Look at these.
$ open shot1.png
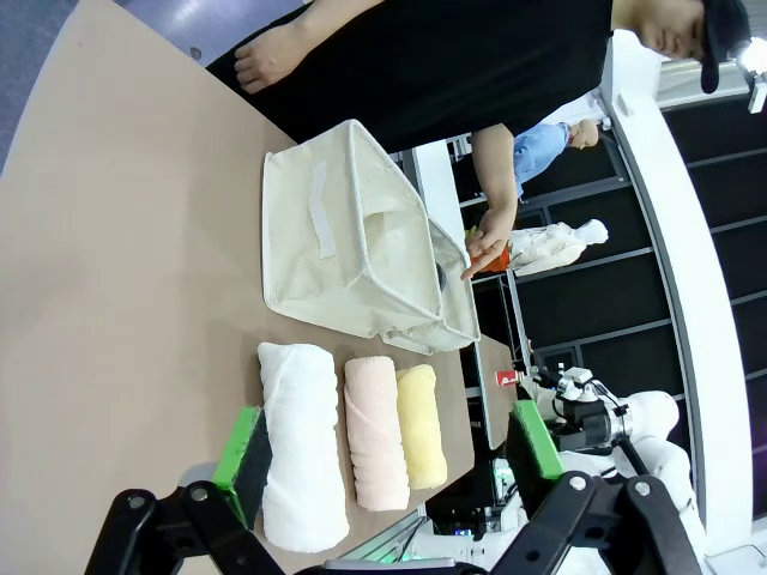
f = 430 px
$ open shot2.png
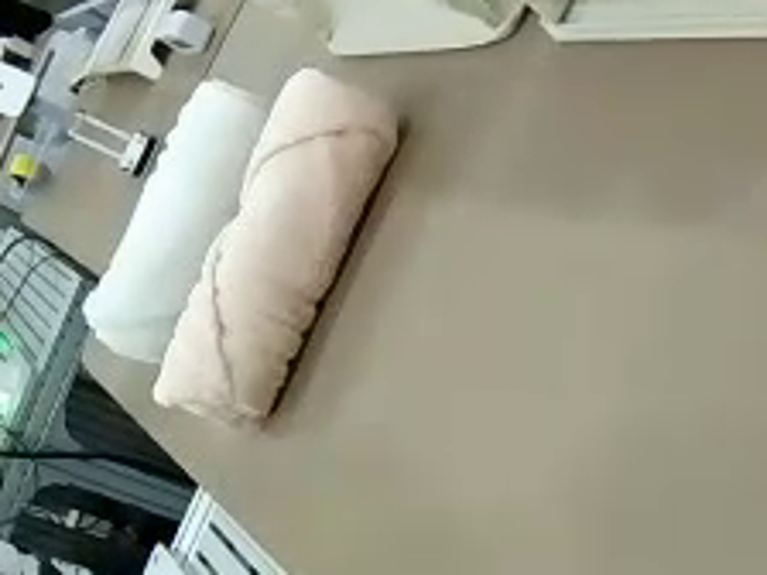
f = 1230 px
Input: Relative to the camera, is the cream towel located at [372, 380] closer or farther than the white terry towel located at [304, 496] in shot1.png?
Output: farther
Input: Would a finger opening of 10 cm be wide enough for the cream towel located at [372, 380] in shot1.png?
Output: Yes.
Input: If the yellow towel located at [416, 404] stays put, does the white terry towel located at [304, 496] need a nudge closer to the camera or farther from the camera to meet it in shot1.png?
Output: farther
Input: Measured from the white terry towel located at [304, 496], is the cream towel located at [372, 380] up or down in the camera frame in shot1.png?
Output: up
